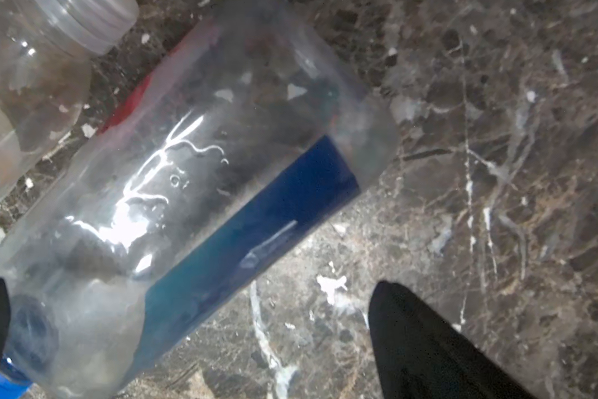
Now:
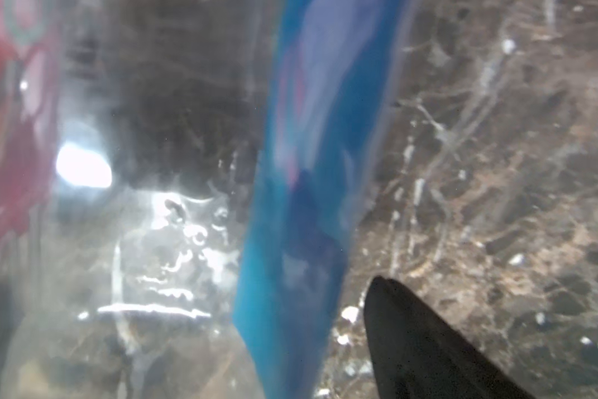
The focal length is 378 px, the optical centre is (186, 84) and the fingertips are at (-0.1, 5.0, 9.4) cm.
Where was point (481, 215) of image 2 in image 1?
[555, 235]
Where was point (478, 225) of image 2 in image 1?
[555, 244]
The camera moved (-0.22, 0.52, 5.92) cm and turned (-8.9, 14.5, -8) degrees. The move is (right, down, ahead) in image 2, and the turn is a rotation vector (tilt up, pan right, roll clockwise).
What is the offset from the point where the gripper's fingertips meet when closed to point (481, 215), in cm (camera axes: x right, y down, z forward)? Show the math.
In image 1: (555, 235)
Lens distortion: small
With the camera's turn undone = (555, 235) rotated by (8.9, -14.5, 8) degrees = (376, 184)
Disparity in x = 376 − 481 = -105 px
Pixels from centre = 376 − 186 = 190 px
Depth = (focal length × move right − pixels from centre × move ahead) / disparity = (378 × (-0.22) − 190 × 5.92) / (-105) = (-83.16 − 1124.8) / (-105) = -1207.96 / (-105) = 11.5 cm
Right of the camera ≈ 9.0 cm
Down from the camera ≈ 3.7 cm
From the fingertips = (right, down, depth) − fingertips = (9.0, 3.7, 11.5) − (-0.1, 5.0, 9.4) = (9.1, -1.3, 2.1) cm
Between the fingers? no
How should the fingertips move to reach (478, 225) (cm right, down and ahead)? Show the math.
In image 1: (555, 244)
Lens distortion: small
With the camera's turn undone = (555, 244) rotated by (8.9, -14.5, 8) degrees = (375, 191)
Disparity in x = 375 − 478 = -103 px
Pixels from centre = 375 − 186 = 189 px
Depth = (focal length × move right − pixels from centre × move ahead) / disparity = (378 × (-0.22) − 189 × 5.92) / (-103) = (-83.16 − 1118.88) / (-103) = -1202.04 / (-103) = 11.7 cm
Right of the camera ≈ 9.1 cm
Down from the camera ≈ 4.1 cm
From the fingertips = (right, down, depth) − fingertips = (9.1, 4.1, 11.7) − (-0.1, 5.0, 9.4) = (9.2, -0.9, 2.3) cm
Between the fingers? no
